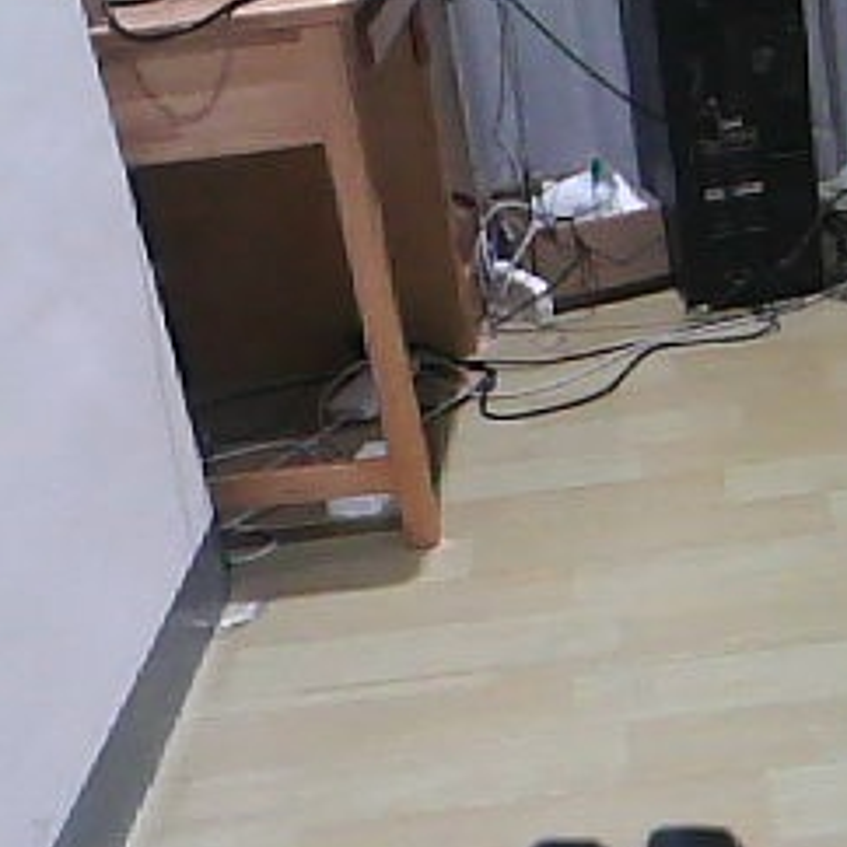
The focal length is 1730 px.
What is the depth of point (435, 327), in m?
3.03
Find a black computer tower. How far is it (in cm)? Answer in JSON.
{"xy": [722, 106], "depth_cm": 294.1}
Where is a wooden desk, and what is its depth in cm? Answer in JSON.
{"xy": [288, 71], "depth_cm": 209.8}
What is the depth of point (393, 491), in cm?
233.8
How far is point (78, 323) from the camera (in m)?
1.86
